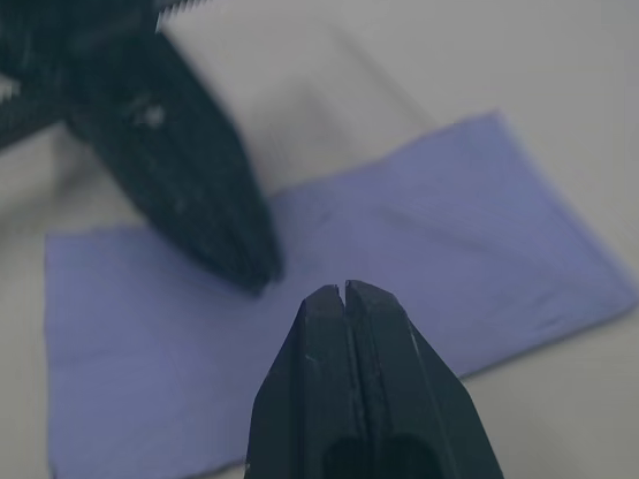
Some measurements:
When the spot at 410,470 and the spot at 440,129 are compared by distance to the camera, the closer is the spot at 410,470.
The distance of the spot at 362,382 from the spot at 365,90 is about 144 millimetres.
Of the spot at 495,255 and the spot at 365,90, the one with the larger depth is the spot at 365,90.
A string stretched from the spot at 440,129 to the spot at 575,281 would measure 71 millimetres.
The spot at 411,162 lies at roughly 154 millimetres from the camera.
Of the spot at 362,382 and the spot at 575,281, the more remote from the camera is the spot at 575,281.
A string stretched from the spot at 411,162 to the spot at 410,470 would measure 113 millimetres.
